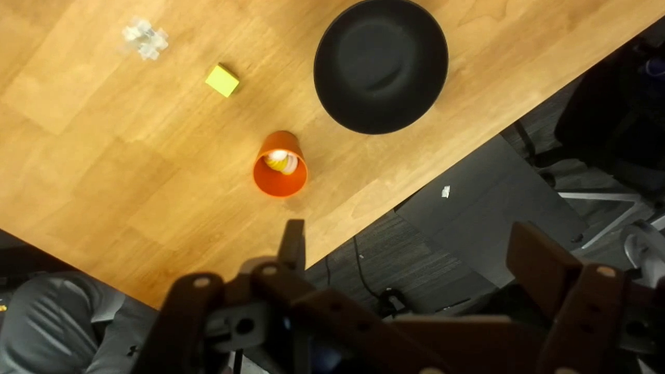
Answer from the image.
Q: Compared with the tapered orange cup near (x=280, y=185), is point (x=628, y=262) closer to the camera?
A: no
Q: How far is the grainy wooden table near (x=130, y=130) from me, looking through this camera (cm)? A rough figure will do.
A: 56 centimeters
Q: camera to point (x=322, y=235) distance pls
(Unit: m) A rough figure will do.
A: 0.70 meters
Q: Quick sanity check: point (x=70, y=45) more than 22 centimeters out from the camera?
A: yes
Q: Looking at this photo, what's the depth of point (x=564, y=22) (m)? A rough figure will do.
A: 0.53 meters
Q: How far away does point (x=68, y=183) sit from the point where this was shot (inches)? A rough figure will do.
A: 23 inches
